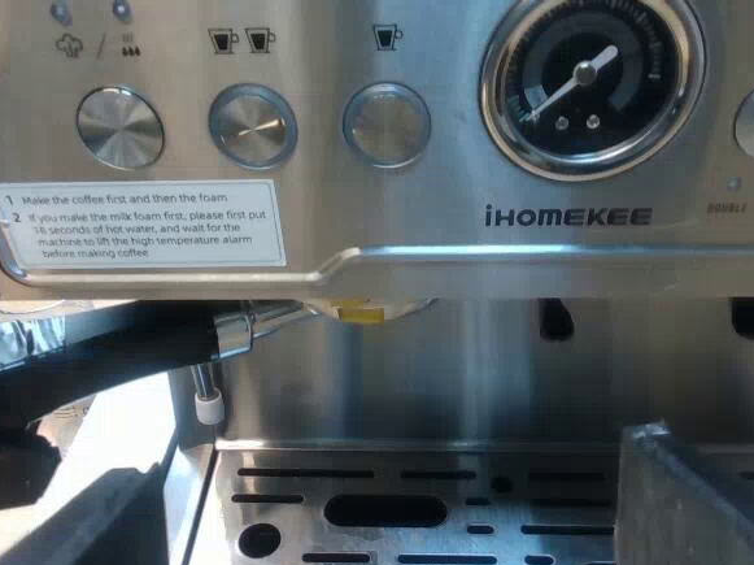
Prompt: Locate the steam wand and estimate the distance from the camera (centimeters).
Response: 208,390, 37.6 cm

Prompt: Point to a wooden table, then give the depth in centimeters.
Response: I don't see the wooden table anywhere in the frame.

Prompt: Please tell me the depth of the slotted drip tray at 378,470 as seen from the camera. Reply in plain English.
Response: I'd say 38.6 cm.

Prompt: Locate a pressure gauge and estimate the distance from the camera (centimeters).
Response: 585,78, 17.3 cm

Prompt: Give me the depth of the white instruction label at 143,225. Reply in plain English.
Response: The depth is 19.9 cm.

